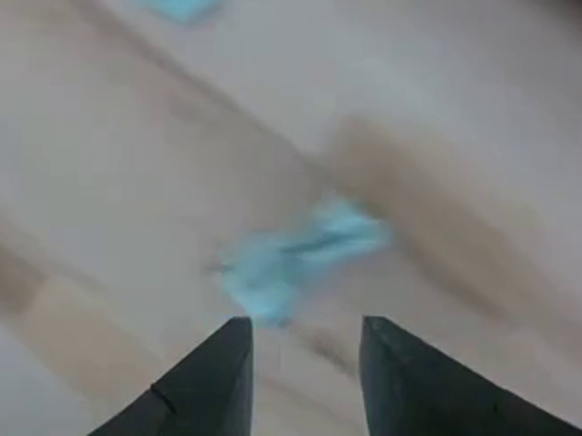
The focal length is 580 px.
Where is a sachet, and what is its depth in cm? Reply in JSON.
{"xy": [295, 259], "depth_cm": 20.5}
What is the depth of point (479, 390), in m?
0.075
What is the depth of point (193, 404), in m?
0.070
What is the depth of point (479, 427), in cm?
6.5
